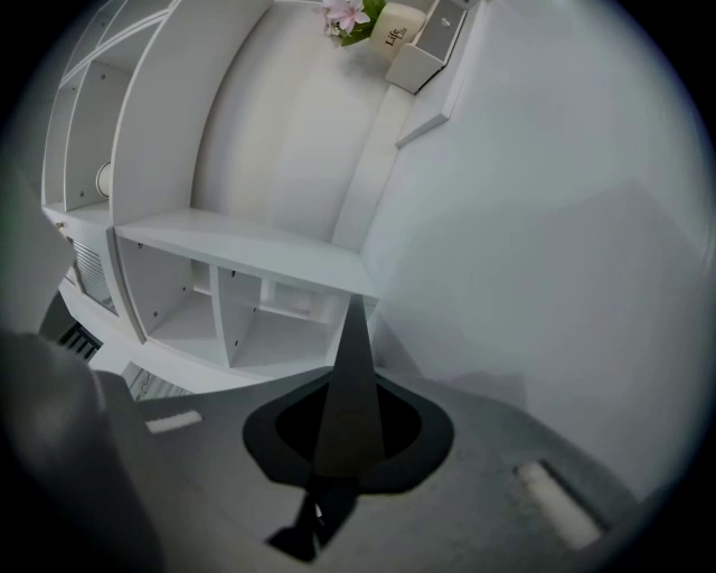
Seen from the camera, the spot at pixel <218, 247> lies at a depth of 21.1 cm.
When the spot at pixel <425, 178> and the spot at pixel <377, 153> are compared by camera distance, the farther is the spot at pixel <377, 153>.
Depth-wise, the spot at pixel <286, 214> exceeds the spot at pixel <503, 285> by 31.8 cm.
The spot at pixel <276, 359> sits 37.2 cm from the camera.
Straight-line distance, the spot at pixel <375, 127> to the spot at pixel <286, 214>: 30.6 cm.
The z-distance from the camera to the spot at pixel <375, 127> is 30.6 cm.
